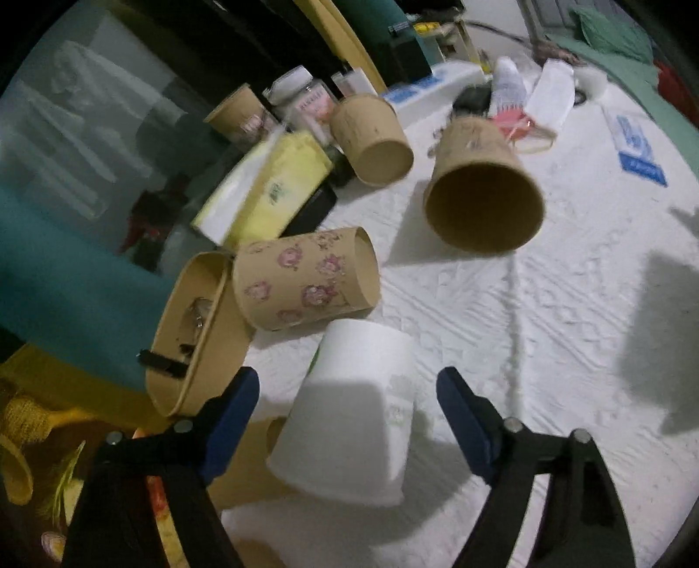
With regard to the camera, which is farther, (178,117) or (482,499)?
(178,117)

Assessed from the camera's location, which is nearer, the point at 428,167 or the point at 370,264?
the point at 370,264

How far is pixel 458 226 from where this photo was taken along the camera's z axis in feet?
0.538

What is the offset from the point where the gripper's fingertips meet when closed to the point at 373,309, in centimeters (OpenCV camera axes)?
(1.9, -2.6, 6.0)

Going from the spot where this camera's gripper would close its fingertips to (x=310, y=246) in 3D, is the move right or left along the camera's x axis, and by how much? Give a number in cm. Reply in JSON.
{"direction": "left", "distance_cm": 2.2}

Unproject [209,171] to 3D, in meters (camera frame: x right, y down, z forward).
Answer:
(-0.461, -0.428, 0.747)

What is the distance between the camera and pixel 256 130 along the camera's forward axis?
0.273 meters

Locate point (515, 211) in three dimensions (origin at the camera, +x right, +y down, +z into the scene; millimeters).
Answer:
(107, -55, 141)

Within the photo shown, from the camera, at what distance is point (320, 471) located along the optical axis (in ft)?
0.294

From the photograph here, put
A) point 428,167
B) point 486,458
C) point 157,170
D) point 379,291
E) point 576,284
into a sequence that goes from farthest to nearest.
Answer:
point 157,170, point 428,167, point 379,291, point 576,284, point 486,458

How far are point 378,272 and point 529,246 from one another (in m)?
0.112

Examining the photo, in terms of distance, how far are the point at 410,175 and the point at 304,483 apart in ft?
0.804

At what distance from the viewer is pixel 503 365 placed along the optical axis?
0.129m

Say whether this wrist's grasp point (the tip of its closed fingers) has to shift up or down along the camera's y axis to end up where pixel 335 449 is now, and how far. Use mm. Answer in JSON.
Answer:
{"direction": "down", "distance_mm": 25}

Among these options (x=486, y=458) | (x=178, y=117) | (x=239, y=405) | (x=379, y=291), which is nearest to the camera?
(x=486, y=458)

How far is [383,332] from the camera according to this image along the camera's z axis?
13.0 centimetres

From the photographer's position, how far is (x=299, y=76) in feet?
0.821

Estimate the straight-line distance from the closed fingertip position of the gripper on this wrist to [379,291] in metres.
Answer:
0.076

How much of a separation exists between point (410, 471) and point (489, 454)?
0.088 m

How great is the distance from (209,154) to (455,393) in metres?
0.998

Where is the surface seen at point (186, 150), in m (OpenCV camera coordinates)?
(-0.539, -0.497, 0.686)

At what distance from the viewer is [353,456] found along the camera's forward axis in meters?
0.093

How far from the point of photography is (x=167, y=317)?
0.828 feet

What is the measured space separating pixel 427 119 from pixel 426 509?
347mm

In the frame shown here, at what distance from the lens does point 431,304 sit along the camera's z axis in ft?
0.554

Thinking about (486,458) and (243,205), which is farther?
(243,205)

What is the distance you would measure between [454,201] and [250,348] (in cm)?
21.2
